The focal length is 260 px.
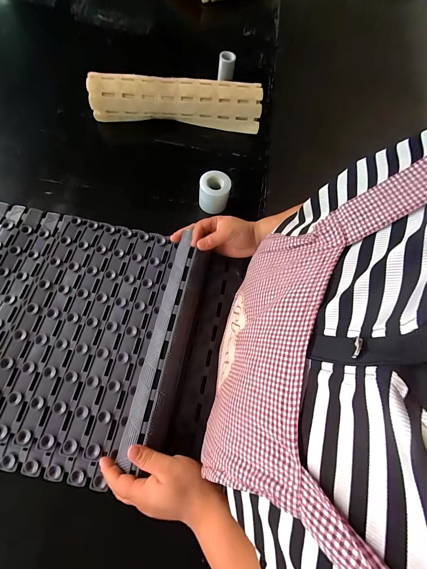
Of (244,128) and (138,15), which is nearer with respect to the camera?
(244,128)

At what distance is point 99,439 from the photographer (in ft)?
1.30

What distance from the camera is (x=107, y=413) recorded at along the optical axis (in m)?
0.41

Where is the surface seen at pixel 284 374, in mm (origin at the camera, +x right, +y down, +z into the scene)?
(57, 72, 206)

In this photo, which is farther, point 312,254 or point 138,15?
point 138,15

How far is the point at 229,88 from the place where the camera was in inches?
24.75

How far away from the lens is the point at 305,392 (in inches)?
7.42

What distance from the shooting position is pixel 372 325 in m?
0.17

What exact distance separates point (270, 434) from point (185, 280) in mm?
286

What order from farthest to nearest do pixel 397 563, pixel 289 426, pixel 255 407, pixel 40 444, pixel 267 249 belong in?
pixel 40 444, pixel 267 249, pixel 255 407, pixel 289 426, pixel 397 563

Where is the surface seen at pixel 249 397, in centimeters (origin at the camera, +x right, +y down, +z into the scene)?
(3.2, 9.9, 22.7)

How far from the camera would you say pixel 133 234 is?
0.53 metres

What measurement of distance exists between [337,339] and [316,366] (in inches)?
0.99

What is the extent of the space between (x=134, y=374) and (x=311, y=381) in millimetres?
328

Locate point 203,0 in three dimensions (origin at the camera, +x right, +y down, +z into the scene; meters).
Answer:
(-0.036, -1.066, 0.964)

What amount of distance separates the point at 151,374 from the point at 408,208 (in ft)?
1.19

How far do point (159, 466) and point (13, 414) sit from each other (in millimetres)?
255

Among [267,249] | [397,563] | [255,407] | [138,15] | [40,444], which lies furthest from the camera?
[138,15]

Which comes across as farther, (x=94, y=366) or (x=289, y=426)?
(x=94, y=366)

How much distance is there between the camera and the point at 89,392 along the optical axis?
41.6 cm

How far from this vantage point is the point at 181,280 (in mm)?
439

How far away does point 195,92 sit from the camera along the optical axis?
61.6 centimetres

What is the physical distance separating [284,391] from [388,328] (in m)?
0.09
